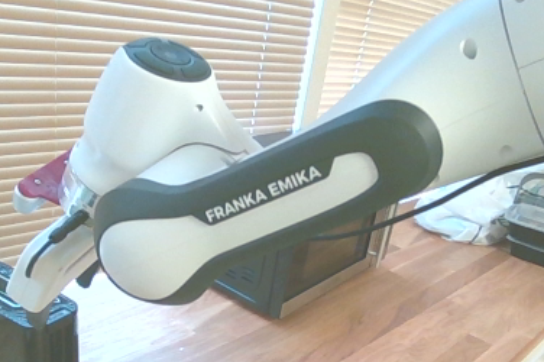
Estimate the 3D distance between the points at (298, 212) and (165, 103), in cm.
15.4
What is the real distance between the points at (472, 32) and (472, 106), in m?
0.041
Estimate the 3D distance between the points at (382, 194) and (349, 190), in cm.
2.0
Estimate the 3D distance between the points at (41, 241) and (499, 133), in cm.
37.5
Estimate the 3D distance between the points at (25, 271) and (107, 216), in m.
0.151
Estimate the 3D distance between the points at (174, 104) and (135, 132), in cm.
3.9
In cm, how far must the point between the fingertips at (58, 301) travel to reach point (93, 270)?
5.4
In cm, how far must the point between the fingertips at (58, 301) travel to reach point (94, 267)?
5.8
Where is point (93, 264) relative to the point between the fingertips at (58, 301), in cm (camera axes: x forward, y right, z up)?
0.2, 4.0, 4.4
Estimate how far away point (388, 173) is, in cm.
33.2
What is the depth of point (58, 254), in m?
0.505
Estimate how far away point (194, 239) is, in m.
0.385
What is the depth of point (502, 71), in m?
0.316
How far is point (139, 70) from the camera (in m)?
0.430
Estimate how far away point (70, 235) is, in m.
0.522
